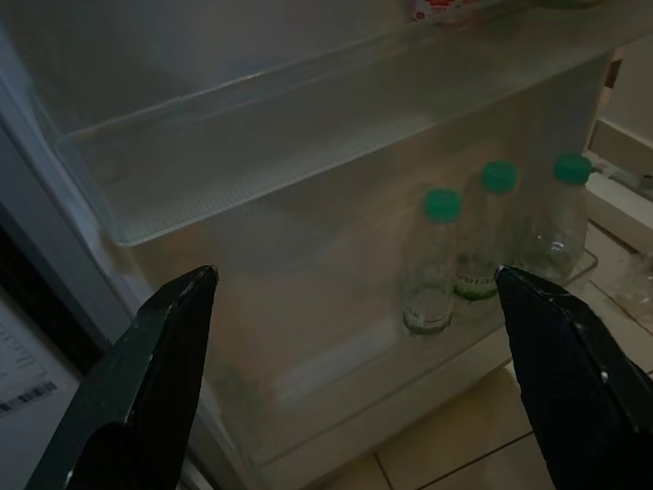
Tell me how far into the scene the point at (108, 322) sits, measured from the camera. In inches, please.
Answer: 14.0 in
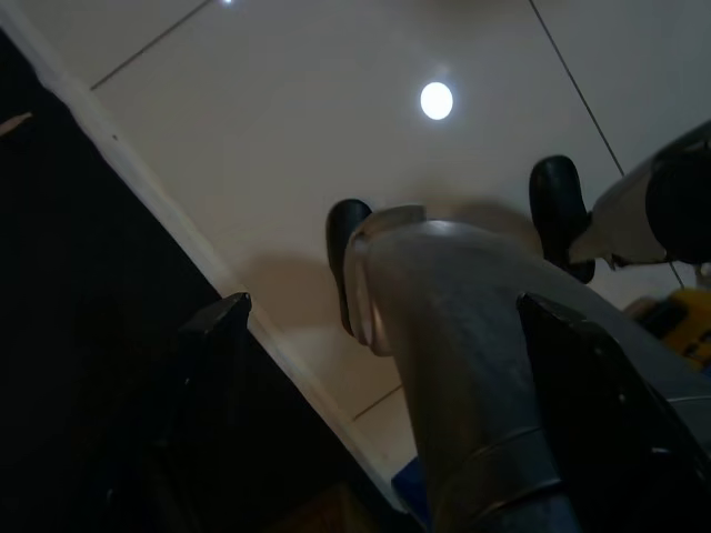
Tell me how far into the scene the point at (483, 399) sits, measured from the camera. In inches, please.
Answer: 4.6 in
